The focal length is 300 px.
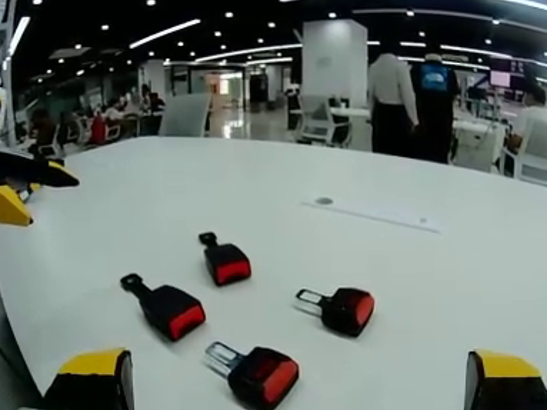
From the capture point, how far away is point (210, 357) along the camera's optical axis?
0.27 meters

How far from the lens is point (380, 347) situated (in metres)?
0.27

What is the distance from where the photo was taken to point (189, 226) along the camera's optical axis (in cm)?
57.2

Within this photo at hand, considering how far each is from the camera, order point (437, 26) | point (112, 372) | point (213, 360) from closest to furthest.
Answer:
point (112, 372) → point (213, 360) → point (437, 26)

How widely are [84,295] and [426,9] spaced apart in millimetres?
6257

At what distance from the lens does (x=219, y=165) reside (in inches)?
41.62

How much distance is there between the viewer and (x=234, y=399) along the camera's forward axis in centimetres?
22.4

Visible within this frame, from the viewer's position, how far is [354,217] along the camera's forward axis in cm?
58.6

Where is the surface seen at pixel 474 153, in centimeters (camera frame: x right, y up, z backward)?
(232.6, 64.0, -291.7)

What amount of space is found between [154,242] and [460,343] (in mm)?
498

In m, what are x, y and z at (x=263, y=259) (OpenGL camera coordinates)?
(-0.015, -0.082, -0.453)

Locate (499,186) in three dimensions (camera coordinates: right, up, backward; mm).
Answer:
(740, 75, -792)

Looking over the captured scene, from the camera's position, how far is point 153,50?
20.424 feet

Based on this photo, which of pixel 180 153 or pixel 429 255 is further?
pixel 180 153

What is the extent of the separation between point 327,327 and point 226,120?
577.0 centimetres

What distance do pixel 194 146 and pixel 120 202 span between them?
0.77 meters

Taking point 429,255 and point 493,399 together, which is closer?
point 493,399

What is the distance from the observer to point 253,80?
619.7 centimetres

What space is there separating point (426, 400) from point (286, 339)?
158 millimetres

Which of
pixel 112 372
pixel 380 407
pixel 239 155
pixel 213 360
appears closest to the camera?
pixel 112 372

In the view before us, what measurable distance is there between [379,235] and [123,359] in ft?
1.61

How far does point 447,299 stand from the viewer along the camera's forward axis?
33.2 cm

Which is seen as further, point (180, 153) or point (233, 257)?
point (180, 153)
